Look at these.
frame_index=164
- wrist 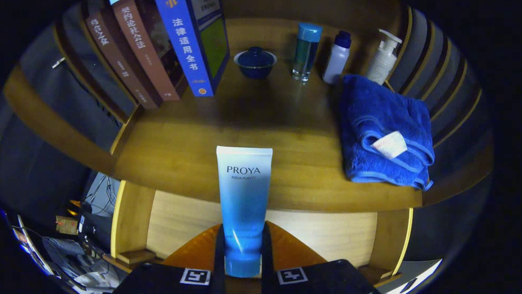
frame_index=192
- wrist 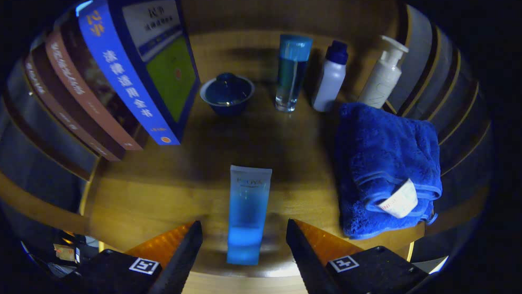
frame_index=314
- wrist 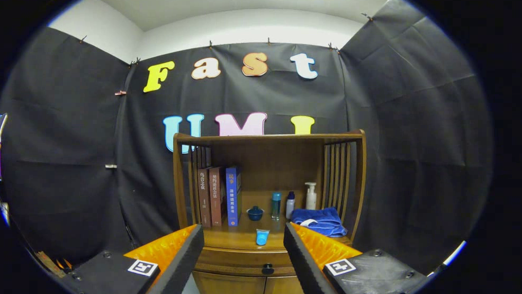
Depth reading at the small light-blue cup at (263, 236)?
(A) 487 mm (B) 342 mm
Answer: A
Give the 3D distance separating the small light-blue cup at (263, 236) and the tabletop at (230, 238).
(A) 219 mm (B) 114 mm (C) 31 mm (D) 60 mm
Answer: B
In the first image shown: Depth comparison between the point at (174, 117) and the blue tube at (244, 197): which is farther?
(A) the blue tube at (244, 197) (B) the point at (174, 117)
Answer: B
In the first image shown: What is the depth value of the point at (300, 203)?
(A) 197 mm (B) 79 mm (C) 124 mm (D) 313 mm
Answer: A
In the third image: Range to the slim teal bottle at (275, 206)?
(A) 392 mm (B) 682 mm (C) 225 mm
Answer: B
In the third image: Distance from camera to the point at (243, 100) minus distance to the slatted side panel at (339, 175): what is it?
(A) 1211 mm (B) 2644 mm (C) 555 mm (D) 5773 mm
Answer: C
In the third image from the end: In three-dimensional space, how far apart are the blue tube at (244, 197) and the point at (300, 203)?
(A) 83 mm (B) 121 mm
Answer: B
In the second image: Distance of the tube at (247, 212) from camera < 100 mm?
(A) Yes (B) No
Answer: B
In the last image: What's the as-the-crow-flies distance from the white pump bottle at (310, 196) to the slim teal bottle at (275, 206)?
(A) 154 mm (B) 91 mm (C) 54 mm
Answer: A
